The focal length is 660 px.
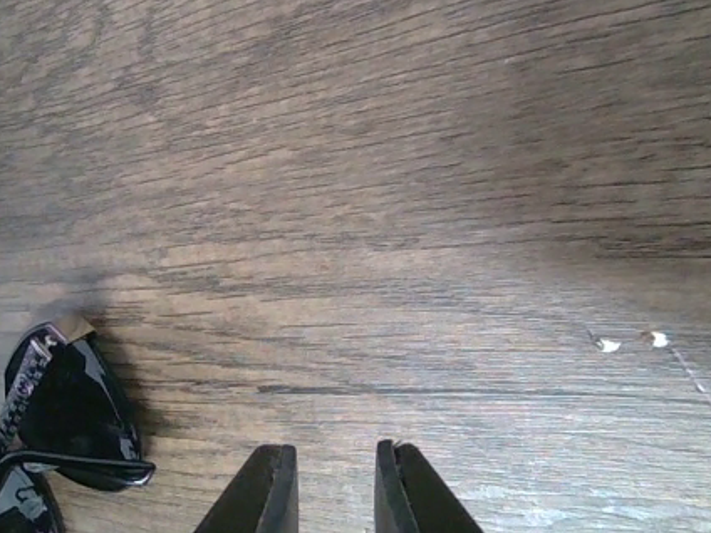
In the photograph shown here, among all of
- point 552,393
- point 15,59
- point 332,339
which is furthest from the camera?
point 15,59

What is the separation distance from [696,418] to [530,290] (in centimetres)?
3.4

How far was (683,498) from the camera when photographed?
0.118 meters

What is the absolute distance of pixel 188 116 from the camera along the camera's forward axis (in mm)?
149

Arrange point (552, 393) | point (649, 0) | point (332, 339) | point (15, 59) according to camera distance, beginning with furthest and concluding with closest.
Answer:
point (15, 59), point (332, 339), point (552, 393), point (649, 0)

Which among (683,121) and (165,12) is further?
(165,12)

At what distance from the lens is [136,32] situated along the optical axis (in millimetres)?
149

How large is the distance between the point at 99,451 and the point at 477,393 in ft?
0.372

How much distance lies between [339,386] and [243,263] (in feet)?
0.117

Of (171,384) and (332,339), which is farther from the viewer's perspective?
(171,384)

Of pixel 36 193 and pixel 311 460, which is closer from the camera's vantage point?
pixel 311 460

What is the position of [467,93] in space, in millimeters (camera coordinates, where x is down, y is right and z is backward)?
(-31, 20, -117)

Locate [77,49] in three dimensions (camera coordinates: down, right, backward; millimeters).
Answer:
(-55, -70, -160)

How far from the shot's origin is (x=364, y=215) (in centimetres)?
13.4

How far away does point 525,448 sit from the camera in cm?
13.0

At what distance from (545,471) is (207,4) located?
0.119 m

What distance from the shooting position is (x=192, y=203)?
0.509ft

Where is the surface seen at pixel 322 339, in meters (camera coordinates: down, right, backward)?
(0.016, -0.007, -0.147)

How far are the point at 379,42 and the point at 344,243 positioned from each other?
4.1 cm

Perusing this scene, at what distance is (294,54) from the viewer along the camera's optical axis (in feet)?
0.430

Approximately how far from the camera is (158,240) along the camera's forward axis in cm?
16.4

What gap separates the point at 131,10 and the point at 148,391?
10.1 centimetres

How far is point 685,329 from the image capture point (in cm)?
11.0
